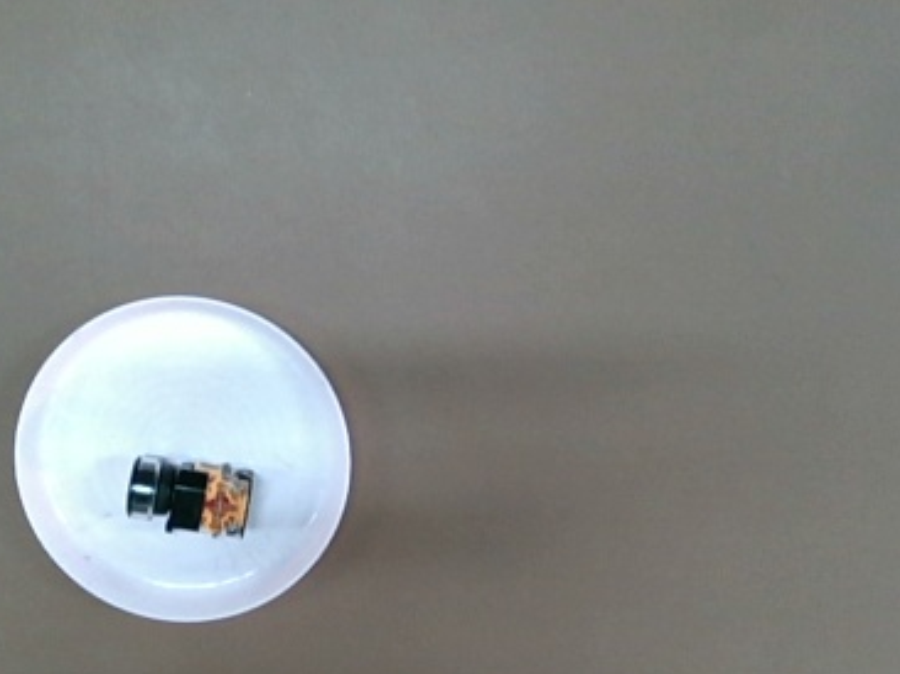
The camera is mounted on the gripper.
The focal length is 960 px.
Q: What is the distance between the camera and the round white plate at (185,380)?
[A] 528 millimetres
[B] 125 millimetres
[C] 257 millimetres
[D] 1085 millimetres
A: A
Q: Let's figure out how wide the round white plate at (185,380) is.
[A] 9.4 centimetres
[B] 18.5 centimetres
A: B
